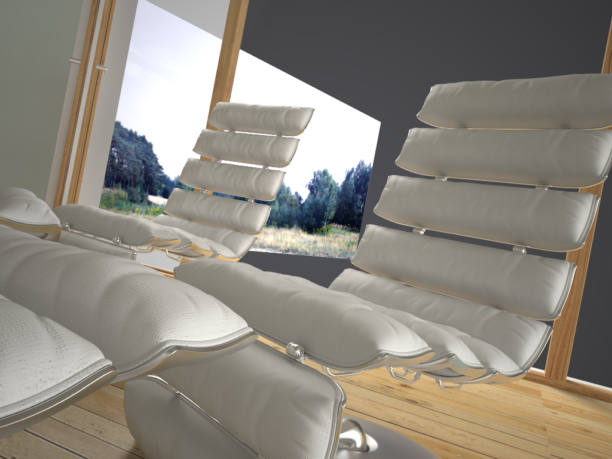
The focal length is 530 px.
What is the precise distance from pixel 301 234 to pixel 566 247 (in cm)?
167

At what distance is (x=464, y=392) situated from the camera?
6.09 ft

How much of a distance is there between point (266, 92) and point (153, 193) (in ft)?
55.2

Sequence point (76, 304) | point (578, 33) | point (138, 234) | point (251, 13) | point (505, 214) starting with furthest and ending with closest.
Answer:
1. point (251, 13)
2. point (578, 33)
3. point (138, 234)
4. point (505, 214)
5. point (76, 304)

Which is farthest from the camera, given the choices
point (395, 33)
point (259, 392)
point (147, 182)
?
point (147, 182)

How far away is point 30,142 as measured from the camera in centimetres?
325

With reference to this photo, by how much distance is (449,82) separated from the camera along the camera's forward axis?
246 centimetres

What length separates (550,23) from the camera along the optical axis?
2318 millimetres

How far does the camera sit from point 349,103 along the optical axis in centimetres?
264

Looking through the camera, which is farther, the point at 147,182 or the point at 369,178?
the point at 147,182

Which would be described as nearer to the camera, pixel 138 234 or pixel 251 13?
pixel 138 234

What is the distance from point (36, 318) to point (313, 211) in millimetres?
2332

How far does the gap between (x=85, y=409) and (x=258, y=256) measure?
64.5 inches

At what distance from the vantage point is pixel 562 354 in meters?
2.19

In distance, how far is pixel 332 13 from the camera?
271 cm

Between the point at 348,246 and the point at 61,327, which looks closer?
the point at 61,327

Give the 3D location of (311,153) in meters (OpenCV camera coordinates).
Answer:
(0.03, -0.30, 2.70)

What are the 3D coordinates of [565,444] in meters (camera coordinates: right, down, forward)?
(0.75, 0.67, 1.52)

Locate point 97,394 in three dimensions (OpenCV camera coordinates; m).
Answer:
(-0.49, 0.43, 1.26)

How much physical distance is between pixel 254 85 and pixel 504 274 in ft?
6.71

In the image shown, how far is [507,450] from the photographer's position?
4.57 ft

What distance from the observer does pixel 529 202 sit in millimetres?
1159

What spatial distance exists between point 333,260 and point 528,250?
2.93ft
